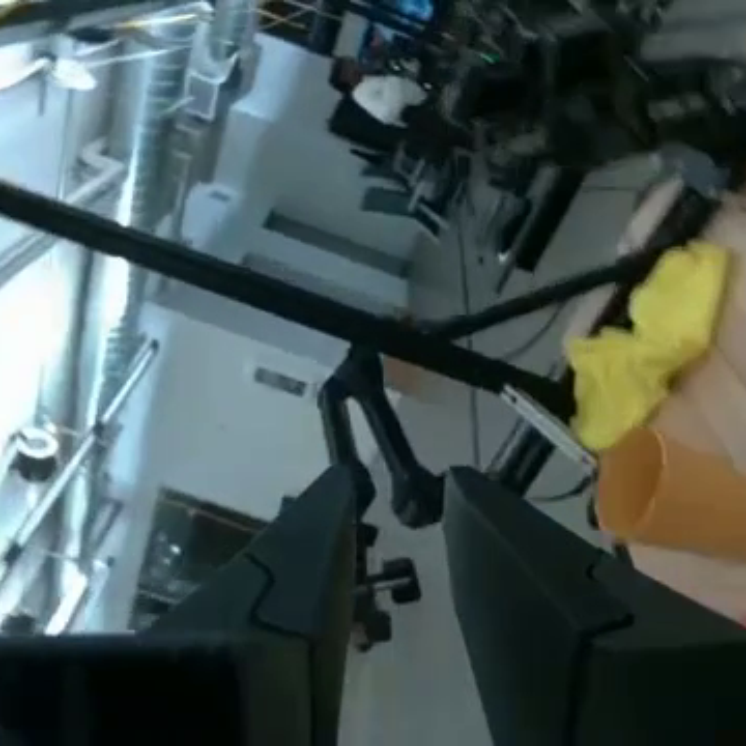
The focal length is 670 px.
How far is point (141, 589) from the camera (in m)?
5.281
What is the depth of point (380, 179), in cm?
488.4
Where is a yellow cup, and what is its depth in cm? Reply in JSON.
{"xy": [678, 500], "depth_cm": 45.3}
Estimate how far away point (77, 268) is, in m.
4.768
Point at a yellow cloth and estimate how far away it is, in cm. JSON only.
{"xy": [624, 361], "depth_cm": 72.9}
